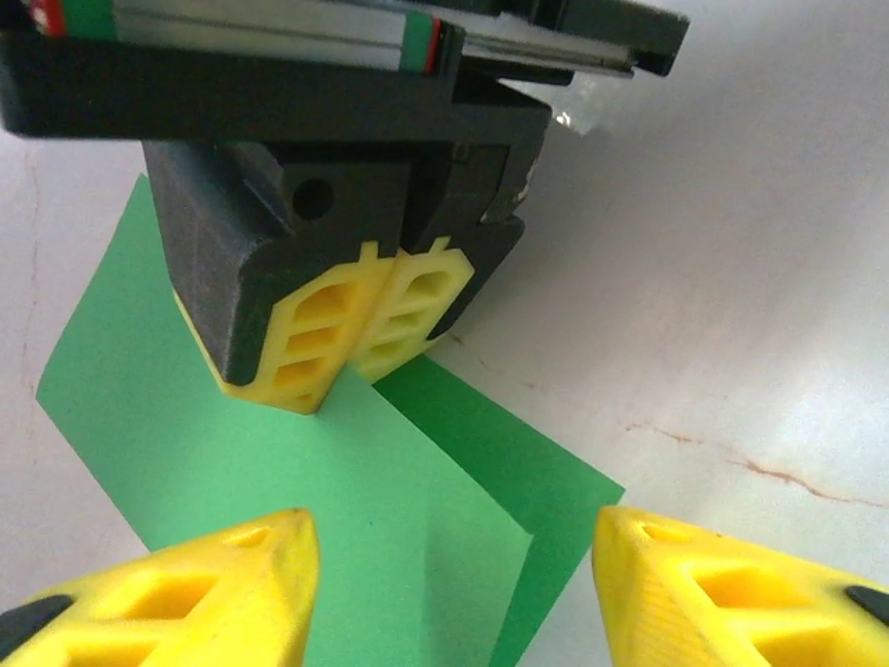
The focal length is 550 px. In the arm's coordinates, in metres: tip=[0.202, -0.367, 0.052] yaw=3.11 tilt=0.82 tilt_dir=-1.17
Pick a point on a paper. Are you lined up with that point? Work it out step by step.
Paper: at (547, 489)
Where the gripper would land if lowered straight down: (519, 523)
Gap right in the image ~ 0.007 m
Gap up in the image ~ 0.007 m
Image right, in the arm's axes = (cos(yaw), sin(yaw)) = (cos(3.11), sin(3.11)) = (-1.000, 0.032)
Image up, in the arm's axes = (-sin(yaw), cos(yaw)) = (-0.032, -1.000)
Move = gap right * image right + gap up * image up = 0.007 * (-1.000, 0.032) + 0.007 * (-0.032, -1.000) = (-0.007, -0.007) m
Goal = tip + move = (0.202, -0.367) + (-0.007, -0.007) = (0.195, -0.374) m
Length of the move = sqrt((-0.007)**2 + (-0.007)**2) = 0.010 m
Lined up (within 0.02 m)? 0.010 < 0.02, so yes
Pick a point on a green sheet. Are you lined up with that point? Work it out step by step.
Green sheet: at (424, 545)
Where the gripper would land if lowered straight down: (519, 523)
Gap right in the image ~ -0.016 m
Gap up in the image ~ -0.004 m
Image right, in the arm's axes = (cos(yaw), sin(yaw)) = (cos(3.11), sin(3.11)) = (-1.000, 0.032)
Image up, in the arm's axes = (-sin(yaw), cos(yaw)) = (-0.032, -1.000)
Move = gap right * image right + gap up * image up = -0.016 * (-1.000, 0.032) + (-0.004) * (-0.032, -1.000) = (0.016, 0.003) m
Goal = tip + move = (0.202, -0.367) + (0.016, 0.003) = (0.218, -0.364) m
Length of the move = sqrt(0.016**2 + 0.003**2) = 0.016 m
Lined up (within 0.02 m)? 0.016 < 0.02, so yes
